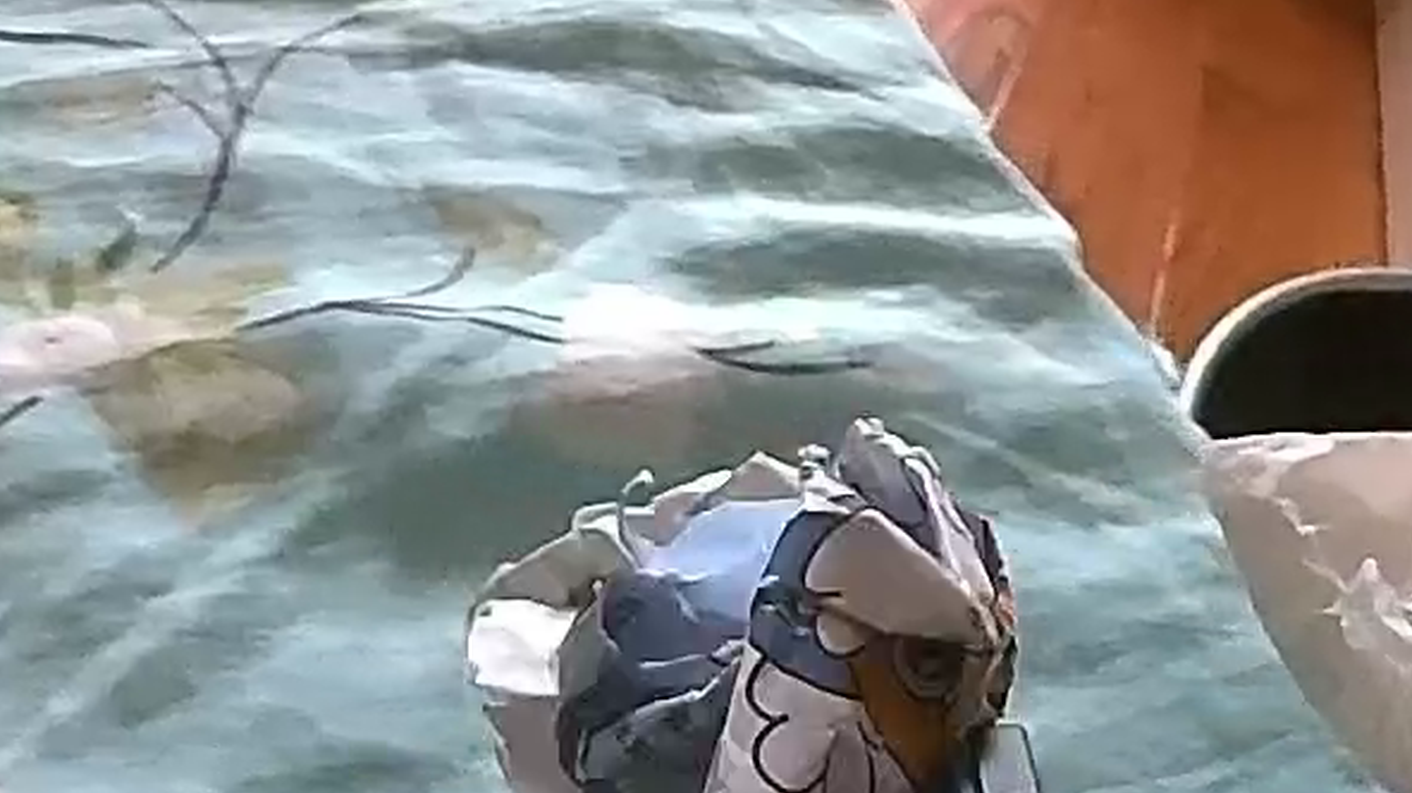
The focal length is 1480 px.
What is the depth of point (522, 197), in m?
0.246
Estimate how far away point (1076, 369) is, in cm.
24.5
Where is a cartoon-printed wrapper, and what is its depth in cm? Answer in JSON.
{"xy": [756, 658], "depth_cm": 10.9}
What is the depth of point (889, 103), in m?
0.286
